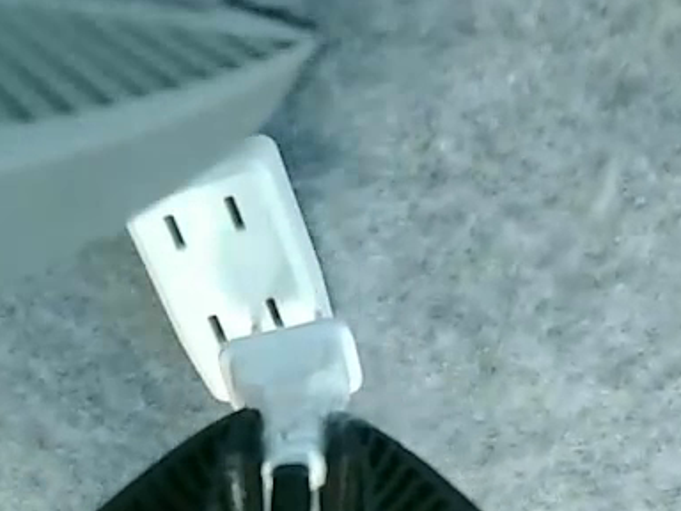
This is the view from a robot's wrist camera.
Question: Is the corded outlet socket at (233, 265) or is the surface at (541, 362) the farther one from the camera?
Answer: surface at (541, 362)

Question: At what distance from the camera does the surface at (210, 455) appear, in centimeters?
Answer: 11.5

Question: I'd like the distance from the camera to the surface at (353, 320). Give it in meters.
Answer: 0.177

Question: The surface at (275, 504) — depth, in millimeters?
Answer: 118

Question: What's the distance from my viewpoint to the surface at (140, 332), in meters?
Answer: 0.172

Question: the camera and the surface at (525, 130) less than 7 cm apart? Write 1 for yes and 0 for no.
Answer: 0

